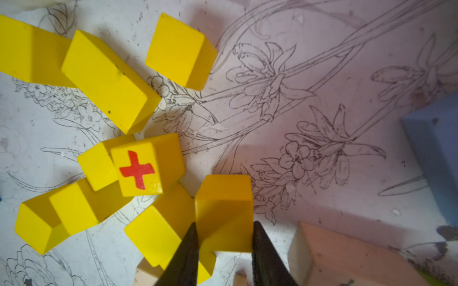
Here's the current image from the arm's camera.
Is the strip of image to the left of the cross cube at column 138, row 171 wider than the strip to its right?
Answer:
No
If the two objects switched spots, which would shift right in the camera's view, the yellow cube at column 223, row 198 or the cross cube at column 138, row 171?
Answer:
The cross cube
